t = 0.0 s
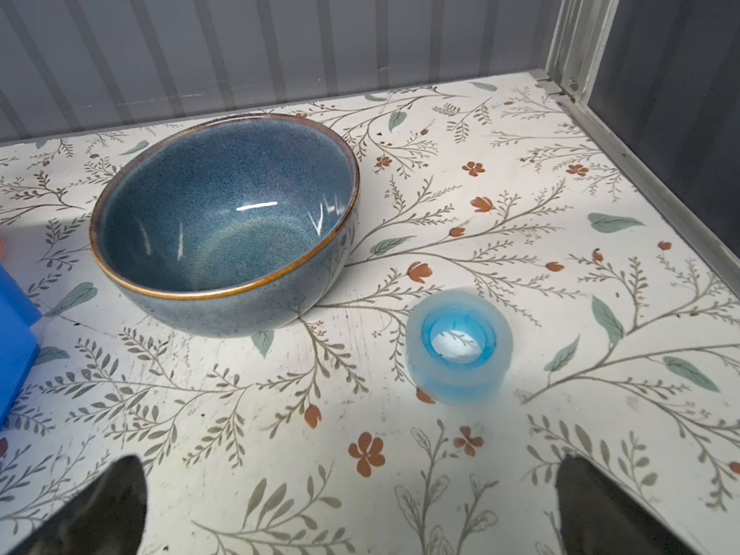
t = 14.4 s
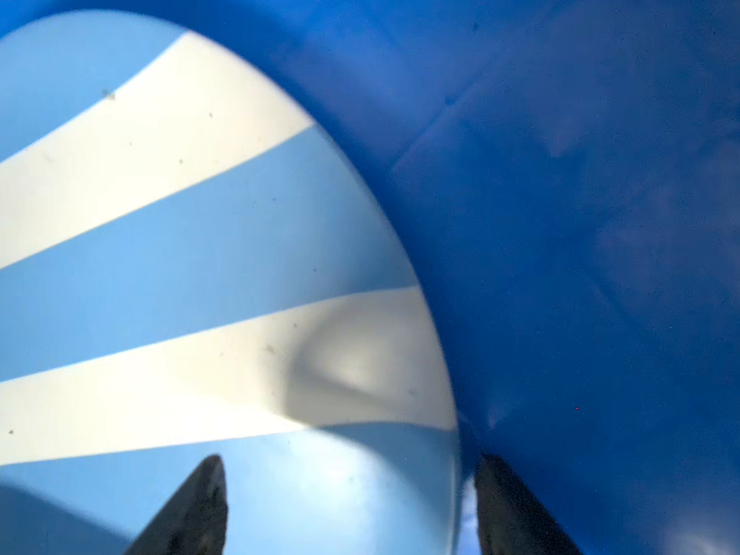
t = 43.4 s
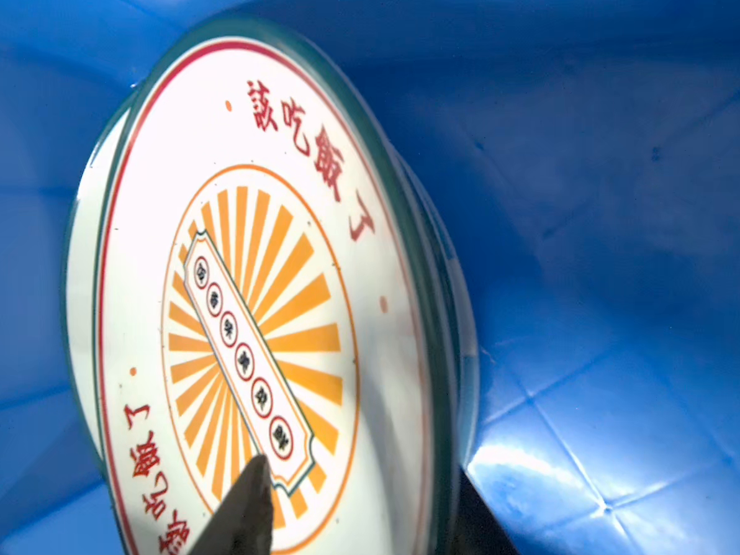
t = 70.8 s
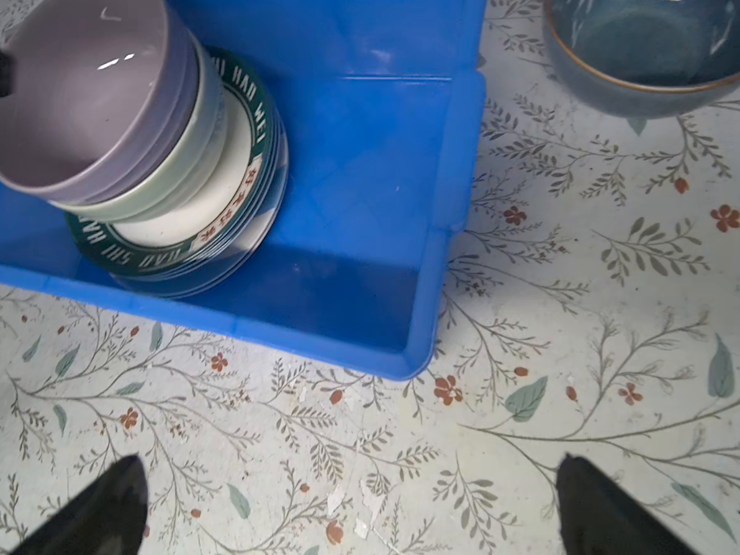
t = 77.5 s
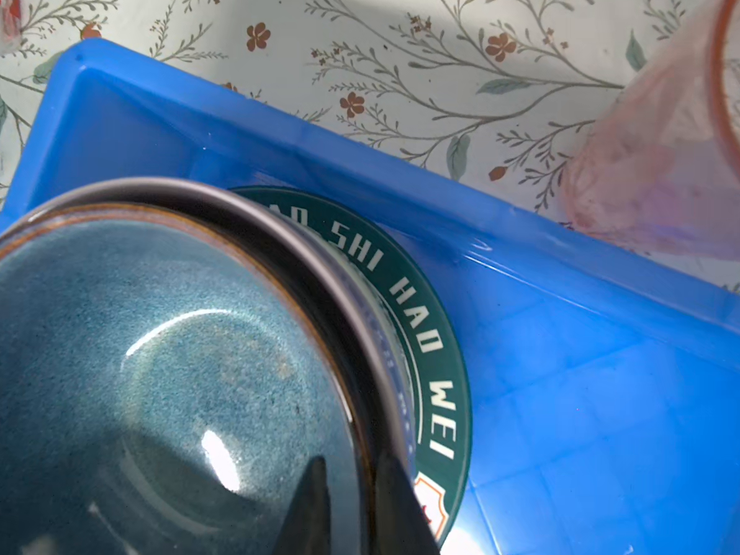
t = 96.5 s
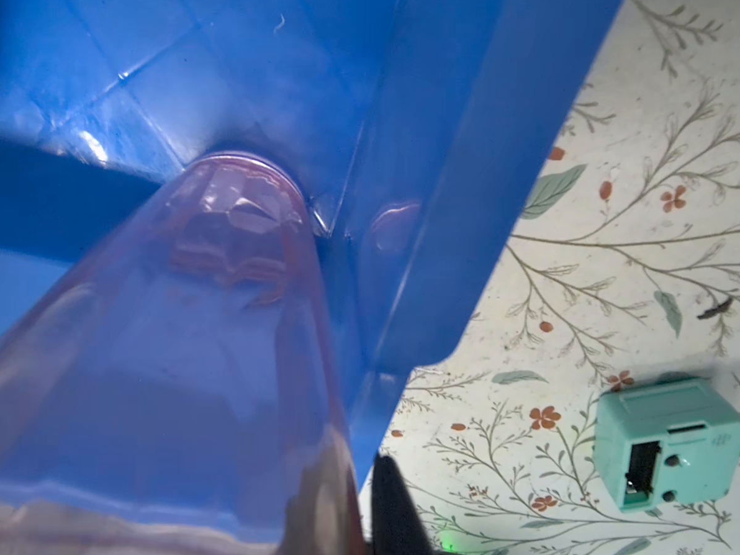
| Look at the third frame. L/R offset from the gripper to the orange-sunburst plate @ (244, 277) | 3.5 cm left |
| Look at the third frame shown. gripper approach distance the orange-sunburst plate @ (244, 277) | 5.8 cm |
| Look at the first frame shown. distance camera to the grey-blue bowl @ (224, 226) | 28.5 cm |
